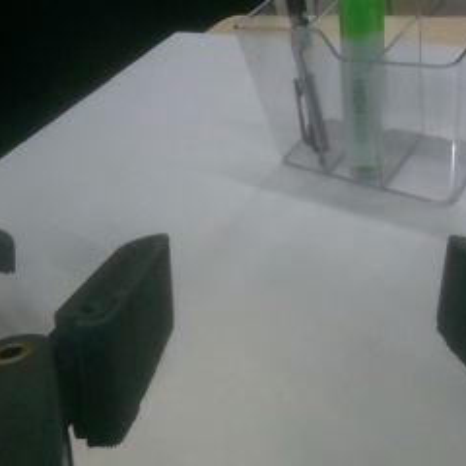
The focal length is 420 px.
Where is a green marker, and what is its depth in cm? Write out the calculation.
Position in the image: (371, 24)
Opposite edges: (342, 90), (379, 90)
Apparent span = 379 − 342 = 37 px
True span ≈ 2.0 cm
Depth = focal length × true span / apparent span = 420 × 2.0 / 37 = 22.7 cm
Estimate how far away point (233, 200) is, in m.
0.298
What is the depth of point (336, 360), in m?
0.199
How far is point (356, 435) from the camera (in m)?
0.174
